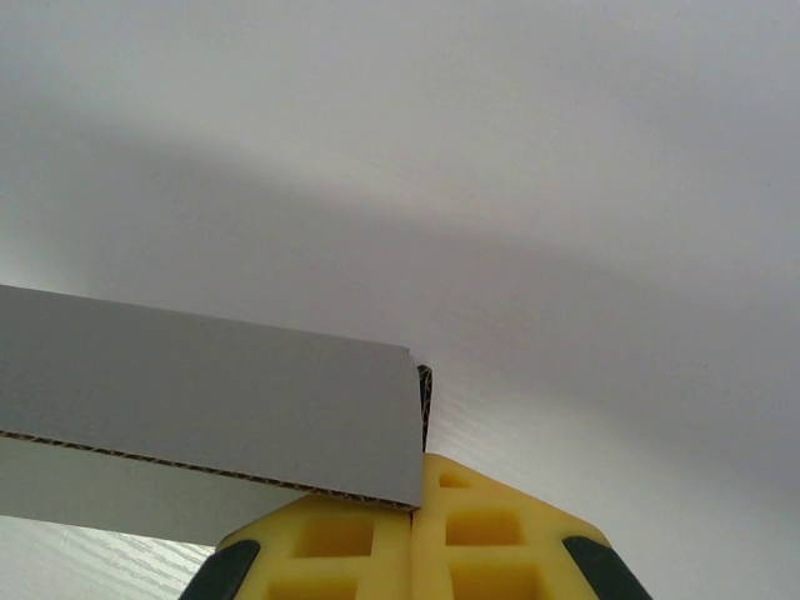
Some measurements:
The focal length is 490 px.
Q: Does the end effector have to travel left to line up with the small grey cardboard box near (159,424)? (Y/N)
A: Y
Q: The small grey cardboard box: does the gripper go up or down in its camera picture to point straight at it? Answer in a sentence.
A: It's up.
